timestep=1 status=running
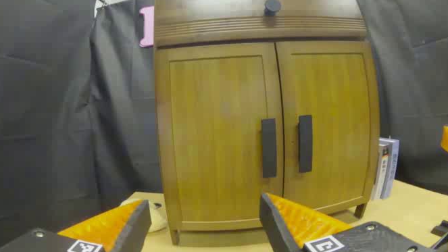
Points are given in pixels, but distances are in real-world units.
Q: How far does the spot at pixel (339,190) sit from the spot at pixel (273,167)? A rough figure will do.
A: 15 centimeters
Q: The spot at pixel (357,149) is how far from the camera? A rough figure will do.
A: 33 centimeters
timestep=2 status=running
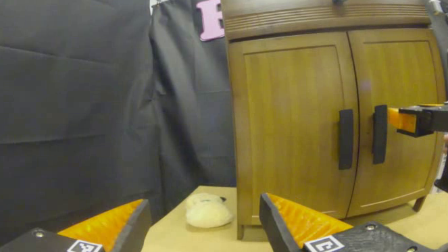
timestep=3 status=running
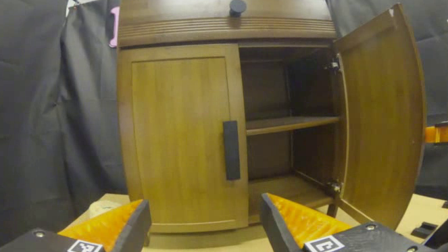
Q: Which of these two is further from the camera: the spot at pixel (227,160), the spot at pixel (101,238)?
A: the spot at pixel (227,160)
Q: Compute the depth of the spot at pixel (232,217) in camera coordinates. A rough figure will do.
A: 34 centimeters
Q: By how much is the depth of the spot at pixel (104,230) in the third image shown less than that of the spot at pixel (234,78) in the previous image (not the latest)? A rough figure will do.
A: 22 centimeters
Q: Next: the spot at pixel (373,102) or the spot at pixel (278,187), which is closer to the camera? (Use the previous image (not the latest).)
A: the spot at pixel (373,102)
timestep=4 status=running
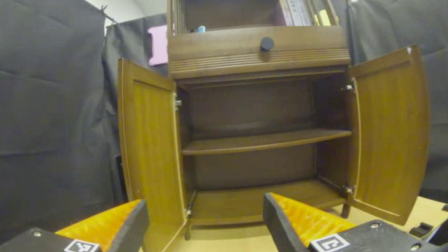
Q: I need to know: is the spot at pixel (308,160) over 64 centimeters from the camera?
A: yes
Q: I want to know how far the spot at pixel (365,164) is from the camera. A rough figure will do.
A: 57 centimeters
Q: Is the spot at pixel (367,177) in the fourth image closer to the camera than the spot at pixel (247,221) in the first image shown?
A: no
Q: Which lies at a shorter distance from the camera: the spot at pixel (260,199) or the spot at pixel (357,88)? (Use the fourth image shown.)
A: the spot at pixel (357,88)
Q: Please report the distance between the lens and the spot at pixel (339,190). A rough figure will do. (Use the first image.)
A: 33 centimeters
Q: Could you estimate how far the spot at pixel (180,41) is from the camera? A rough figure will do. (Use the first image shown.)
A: 28 centimeters
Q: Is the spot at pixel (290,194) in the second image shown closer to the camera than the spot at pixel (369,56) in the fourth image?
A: yes
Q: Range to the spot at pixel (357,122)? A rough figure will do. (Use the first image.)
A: 32 centimeters
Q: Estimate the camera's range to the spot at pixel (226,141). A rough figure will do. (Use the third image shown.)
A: 31 centimeters
